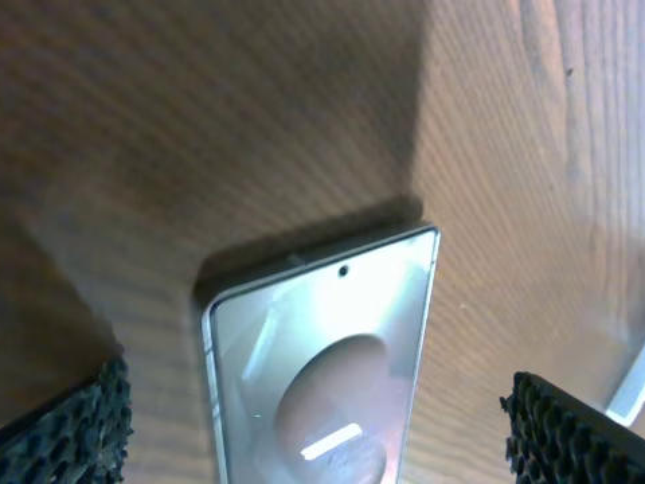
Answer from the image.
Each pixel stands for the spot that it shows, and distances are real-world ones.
The distance of pixel x=399, y=137 from pixel x=226, y=313 is about 0.070 meters.
Depth comparison of pixel x=226, y=313 and pixel x=587, y=297: the farther is pixel x=587, y=297.
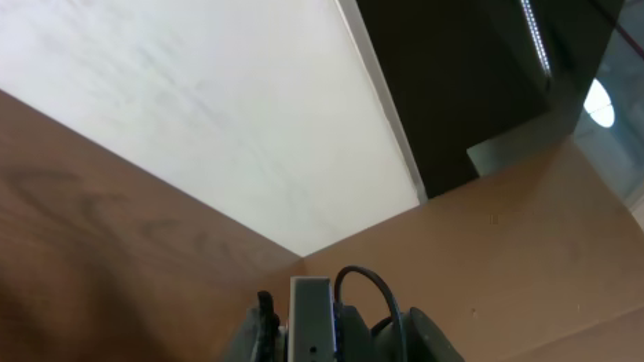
The distance of pixel x=281, y=275 from pixel x=526, y=14 is about 0.735 meters.
Depth comparison of pixel x=281, y=275 and pixel x=614, y=138: the farther is pixel x=614, y=138.
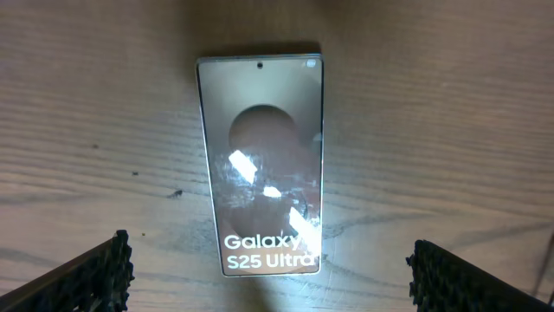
The distance of pixel x=244, y=203 from pixel x=398, y=107 is about 0.126 meters.
Depth comparison of pixel x=367, y=268 and pixel x=234, y=207: the farther is pixel x=367, y=268.
